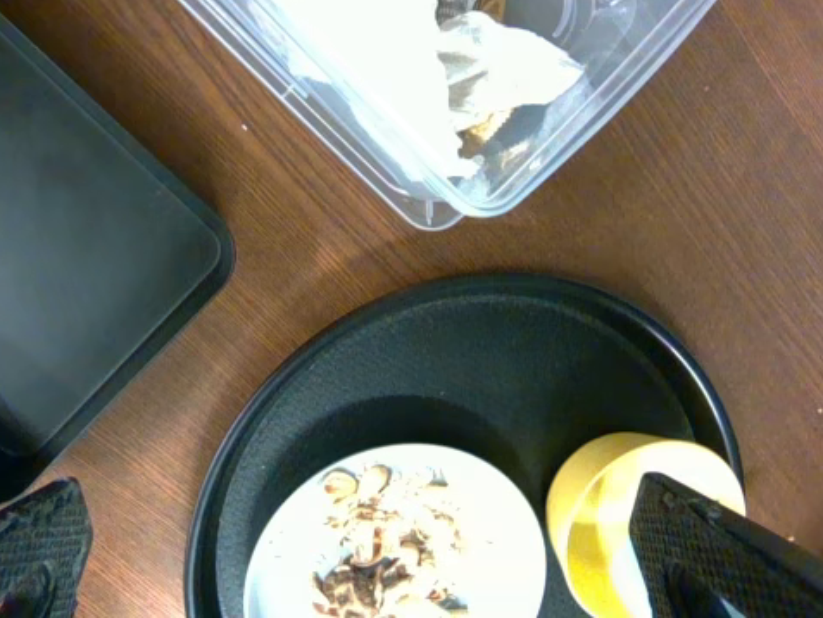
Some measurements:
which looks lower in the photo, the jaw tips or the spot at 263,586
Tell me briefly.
In the photo, the spot at 263,586 appears lower than the jaw tips.
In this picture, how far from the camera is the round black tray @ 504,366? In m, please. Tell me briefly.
0.348 m or so.
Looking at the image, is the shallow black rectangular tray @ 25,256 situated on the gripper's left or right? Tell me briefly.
My answer: left.
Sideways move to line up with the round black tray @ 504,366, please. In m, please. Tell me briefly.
Around 0.086 m right.
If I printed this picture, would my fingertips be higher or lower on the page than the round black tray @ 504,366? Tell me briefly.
The fingertips are lower in the picture.
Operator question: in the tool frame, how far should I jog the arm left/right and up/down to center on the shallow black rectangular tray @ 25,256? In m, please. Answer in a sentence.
You'd move 0.179 m left and 0.032 m down.
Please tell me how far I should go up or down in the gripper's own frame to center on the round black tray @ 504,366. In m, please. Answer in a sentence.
Move 0.113 m down.
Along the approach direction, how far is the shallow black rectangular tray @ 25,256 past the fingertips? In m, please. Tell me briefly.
About 0.203 m along the axis.
